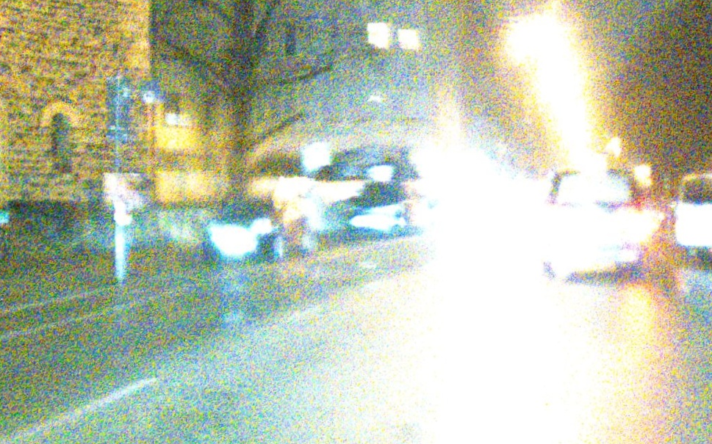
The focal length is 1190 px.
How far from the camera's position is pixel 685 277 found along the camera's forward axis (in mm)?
25670

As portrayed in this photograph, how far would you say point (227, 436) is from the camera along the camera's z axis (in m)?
7.68

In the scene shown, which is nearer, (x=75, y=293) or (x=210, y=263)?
(x=75, y=293)

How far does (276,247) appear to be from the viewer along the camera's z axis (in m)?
25.5

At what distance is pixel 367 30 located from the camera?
66.8m

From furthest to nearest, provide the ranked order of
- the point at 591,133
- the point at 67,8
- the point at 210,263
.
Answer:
the point at 591,133 > the point at 67,8 > the point at 210,263

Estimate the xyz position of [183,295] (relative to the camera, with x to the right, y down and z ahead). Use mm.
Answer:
(-2747, 1112, 19218)

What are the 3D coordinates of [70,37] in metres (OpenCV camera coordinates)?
(-7.35, -4.54, 31.07)

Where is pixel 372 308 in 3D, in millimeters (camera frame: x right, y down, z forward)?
(236, 1110, 16080)

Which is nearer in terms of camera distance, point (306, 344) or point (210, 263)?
point (306, 344)

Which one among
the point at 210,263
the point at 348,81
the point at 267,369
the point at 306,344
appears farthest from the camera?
the point at 348,81

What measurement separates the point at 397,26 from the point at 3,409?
5916cm

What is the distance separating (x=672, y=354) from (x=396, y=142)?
5557 centimetres

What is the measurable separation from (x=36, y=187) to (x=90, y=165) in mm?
1906

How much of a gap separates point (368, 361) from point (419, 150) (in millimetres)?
56904

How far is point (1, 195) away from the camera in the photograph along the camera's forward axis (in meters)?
29.4

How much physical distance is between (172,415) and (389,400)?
1.67 meters

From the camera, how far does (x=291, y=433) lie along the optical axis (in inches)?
308

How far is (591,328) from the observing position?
13.5 metres

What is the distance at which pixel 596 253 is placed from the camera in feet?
69.2

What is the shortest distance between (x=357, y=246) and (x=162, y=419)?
1256 inches

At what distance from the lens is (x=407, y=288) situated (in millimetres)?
18784

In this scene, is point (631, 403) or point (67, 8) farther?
point (67, 8)
